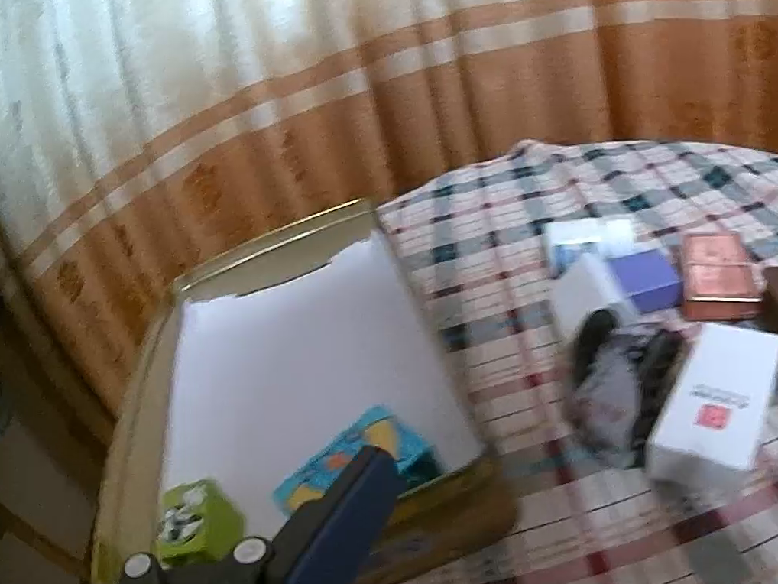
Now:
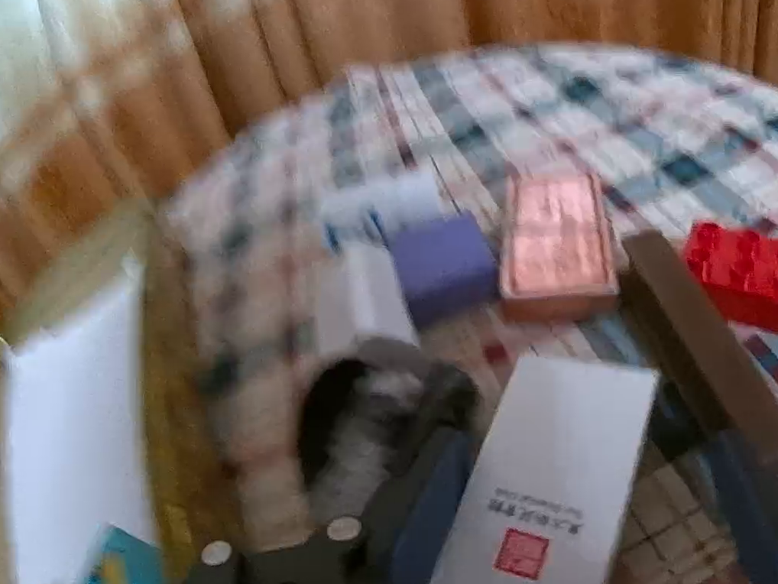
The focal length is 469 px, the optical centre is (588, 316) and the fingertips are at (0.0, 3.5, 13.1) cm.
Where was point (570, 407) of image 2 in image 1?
[739, 348]
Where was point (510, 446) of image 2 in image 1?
[704, 365]
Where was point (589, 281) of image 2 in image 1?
[743, 293]
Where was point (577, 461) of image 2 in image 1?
[744, 373]
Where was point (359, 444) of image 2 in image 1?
[615, 360]
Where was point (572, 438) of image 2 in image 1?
[740, 362]
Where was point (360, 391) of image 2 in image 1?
[612, 334]
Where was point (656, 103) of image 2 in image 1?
[773, 190]
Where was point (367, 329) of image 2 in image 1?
[612, 299]
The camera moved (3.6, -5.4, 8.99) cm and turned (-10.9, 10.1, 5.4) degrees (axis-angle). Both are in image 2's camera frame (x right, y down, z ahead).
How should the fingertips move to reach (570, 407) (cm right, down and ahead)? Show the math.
Same point in image 1: (739, 348)
Lens distortion: small
With the camera's turn undone = (739, 348) rotated by (10.9, -10.1, -5.4) degrees = (651, 249)
Parallax in y = 249 − 407 = -158 px
Pixels from centre = 249 − 316 = -67 px
Depth = (focal length × move down − pixels from centre × move ahead) ÷ parallax = (469 × (-5.4) − (-67) × 8.99) ÷ (-158) = (-2532.6 − (-602.33)) ÷ (-158) = -1930.27 ÷ (-158) = 12.2 cm
Right of the camera = (x − centre x) × depth ÷ focal length = (570 − 588) × 12.2 ÷ 469 = -0.5 cm
Down from the camera = (y − centre y) × depth ÷ focal length = (407 − 316) × 12.2 ÷ 469 = 2.4 cm
From the fingertips = (right, down, depth) − fingertips = (-0.5, 2.4, 12.2) − (0.0, 3.5, 13.1) = (-0.5, -1.1, -0.9) cm
Would the fingertips close on that exact spot? maybe
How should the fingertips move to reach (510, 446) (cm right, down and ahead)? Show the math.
Same point in image 1: (704, 365)
Lens distortion: small
With the camera's turn undone = (704, 365) rotated by (10.9, -10.1, -5.4) degrees = (619, 268)
Parallax in y = 268 − 446 = -178 px
Pixels from centre = 268 − 316 = -48 px
Depth = (focal length × move down − pixels from centre × move ahead) ÷ parallax = (469 × (-5.4) − (-48) × 8.99) ÷ (-178) = (-2532.6 − (-431.52)) ÷ (-178) = -2101.08 ÷ (-178) = 11.8 cm
Right of the camera = (x − centre x) × depth ÷ focal length = (510 − 588) × 11.8 ÷ 469 = -2.0 cm
Down from the camera = (y − centre y) × depth ÷ focal length = (446 − 316) × 11.8 ÷ 469 = 3.3 cm
From the fingertips = (right, down, depth) − fingertips = (-2.0, 3.3, 11.8) − (0.0, 3.5, 13.1) = (-2.0, -0.2, -1.3) cm
Would the fingertips close on that exact spot? maybe
